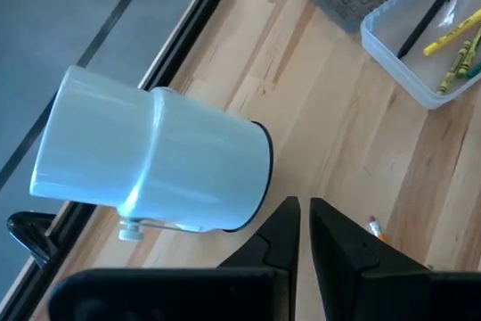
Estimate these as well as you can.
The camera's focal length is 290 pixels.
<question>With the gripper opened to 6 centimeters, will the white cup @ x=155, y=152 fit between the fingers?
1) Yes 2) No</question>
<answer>2</answer>
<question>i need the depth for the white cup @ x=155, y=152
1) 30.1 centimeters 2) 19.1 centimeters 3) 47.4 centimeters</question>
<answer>2</answer>
